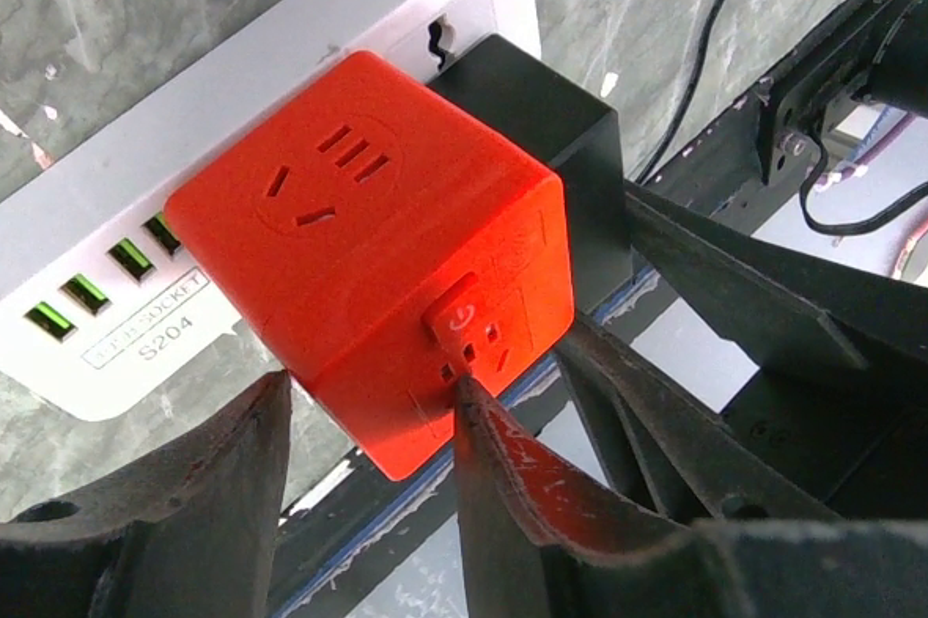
How wide is the red cube adapter at pixel (367,224), so I know how far to open the claw?
77 millimeters.
Order the white power strip at pixel (95,307) and the red cube adapter at pixel (367,224) by distance to the camera: which is closest?
The red cube adapter.
